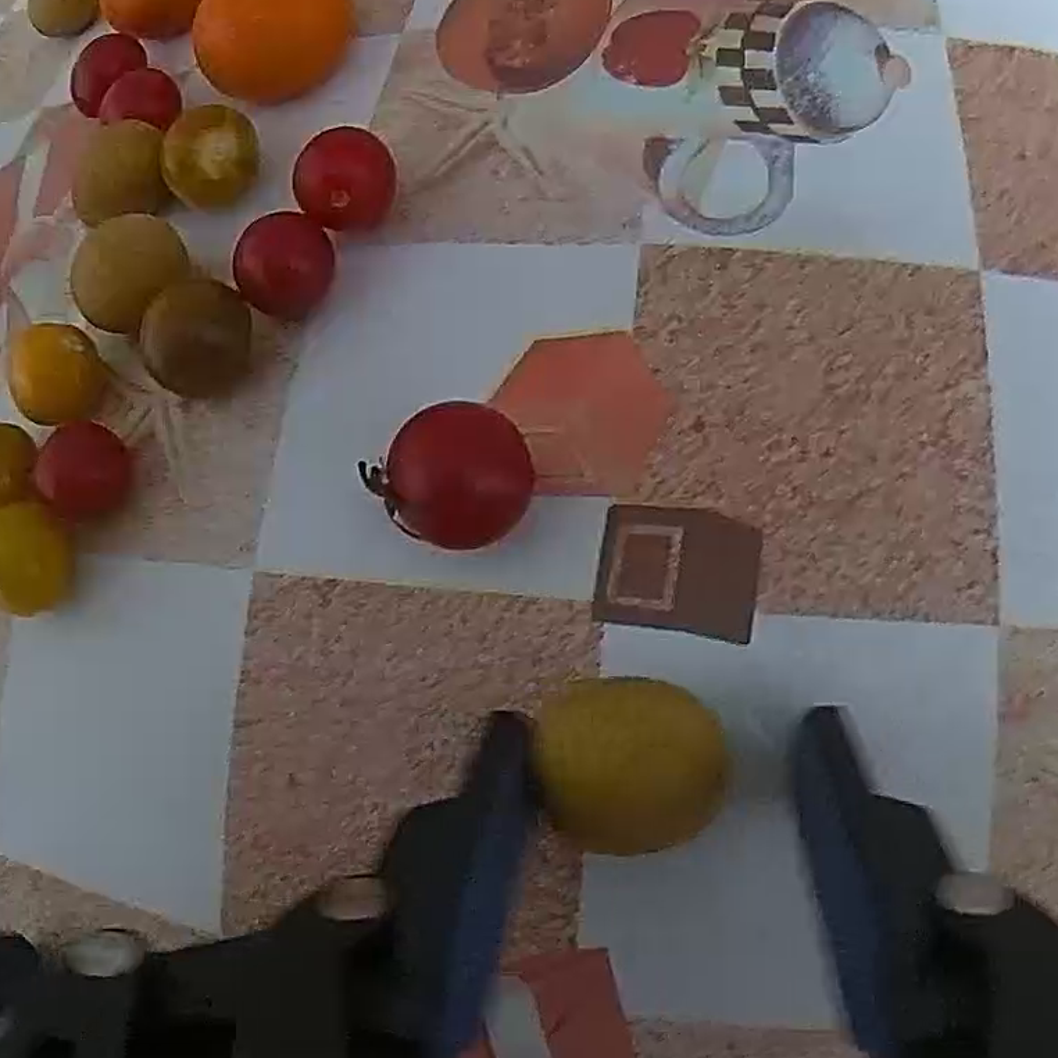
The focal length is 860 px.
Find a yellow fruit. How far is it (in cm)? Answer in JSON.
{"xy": [633, 765], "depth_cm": 11.0}
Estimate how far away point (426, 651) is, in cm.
13.5
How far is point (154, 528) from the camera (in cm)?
14.5
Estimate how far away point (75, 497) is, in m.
0.136
